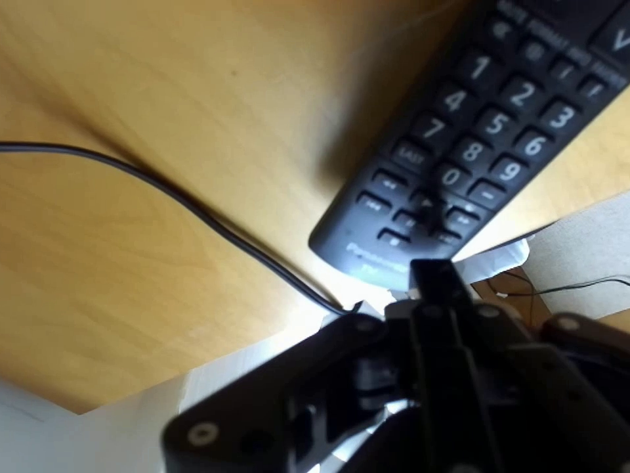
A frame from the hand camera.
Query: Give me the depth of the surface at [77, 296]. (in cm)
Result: Looks like 24.5 centimetres.
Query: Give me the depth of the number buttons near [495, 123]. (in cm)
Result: Looks like 13.3 centimetres.
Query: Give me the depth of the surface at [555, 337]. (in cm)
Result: Looks like 11.4 centimetres.
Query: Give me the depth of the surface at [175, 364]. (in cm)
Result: Looks like 28.1 centimetres.
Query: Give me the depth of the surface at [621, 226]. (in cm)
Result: Looks like 113.9 centimetres.
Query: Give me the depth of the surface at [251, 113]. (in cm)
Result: Looks like 16.6 centimetres.
